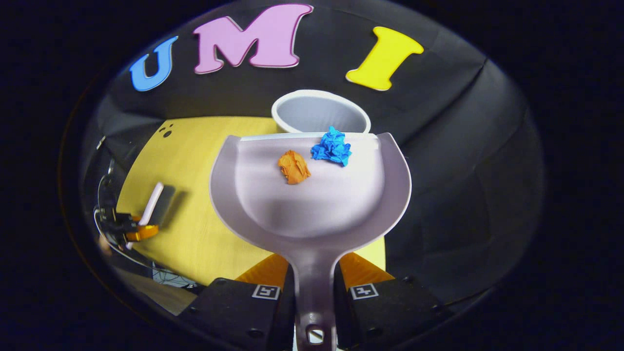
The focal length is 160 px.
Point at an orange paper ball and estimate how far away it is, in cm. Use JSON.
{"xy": [294, 166], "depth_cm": 17.7}
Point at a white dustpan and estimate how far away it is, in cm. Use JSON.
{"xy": [312, 204], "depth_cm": 16.7}
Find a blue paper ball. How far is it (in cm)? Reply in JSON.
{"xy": [332, 147], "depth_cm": 17.6}
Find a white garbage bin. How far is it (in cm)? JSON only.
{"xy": [319, 112], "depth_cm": 42.4}
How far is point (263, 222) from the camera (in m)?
0.155
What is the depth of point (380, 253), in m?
0.382
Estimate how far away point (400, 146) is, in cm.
64.4
